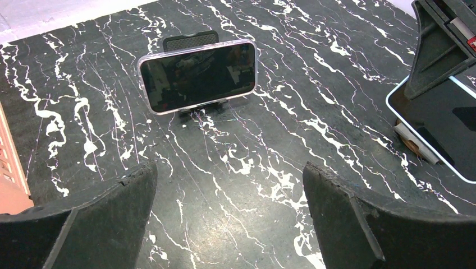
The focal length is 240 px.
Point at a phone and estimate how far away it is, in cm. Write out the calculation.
Position in the image: (200, 75)
Edge pixels: (141, 87), (256, 67)
Size in pixels = sqrt((256 - 141)**2 + (87 - 67)**2) = 117 px
True size ~ 15.0 cm
Distance from the camera = focal length * true size / size in pixels = 240 * 15.0 / 117 = 30.8 cm
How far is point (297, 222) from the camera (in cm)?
28.3
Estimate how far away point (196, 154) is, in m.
0.316
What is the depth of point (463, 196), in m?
0.319
